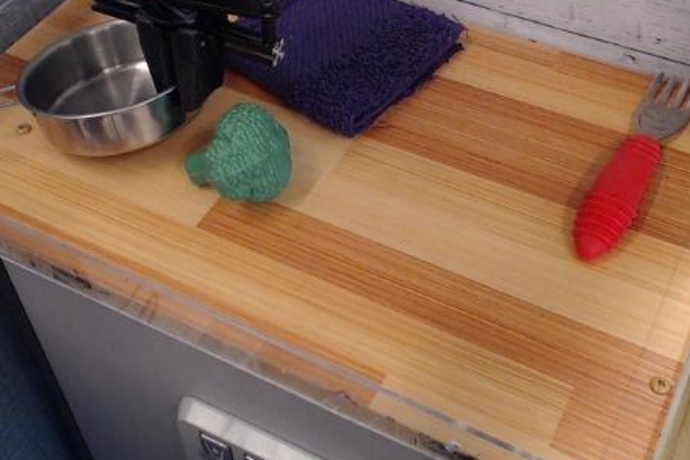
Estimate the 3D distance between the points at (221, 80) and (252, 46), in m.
0.050
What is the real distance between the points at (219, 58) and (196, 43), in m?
0.035
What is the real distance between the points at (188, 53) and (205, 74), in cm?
1.3
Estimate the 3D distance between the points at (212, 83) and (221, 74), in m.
0.007
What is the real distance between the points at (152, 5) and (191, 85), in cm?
4.1
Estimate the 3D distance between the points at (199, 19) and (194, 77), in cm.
2.9
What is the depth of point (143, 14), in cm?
44.0
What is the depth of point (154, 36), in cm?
44.2
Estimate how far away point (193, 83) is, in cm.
45.1
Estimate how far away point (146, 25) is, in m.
0.440
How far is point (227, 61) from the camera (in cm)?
46.5
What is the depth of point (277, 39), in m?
0.432
